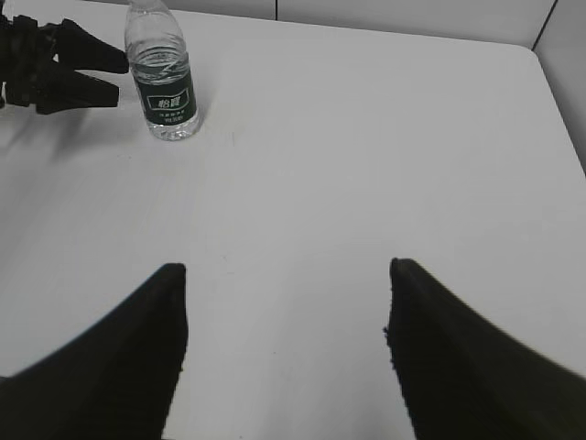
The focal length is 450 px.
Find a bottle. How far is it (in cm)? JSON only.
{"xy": [157, 55], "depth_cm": 42.1}
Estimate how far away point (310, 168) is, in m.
0.483
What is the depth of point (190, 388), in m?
0.333
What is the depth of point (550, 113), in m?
0.563
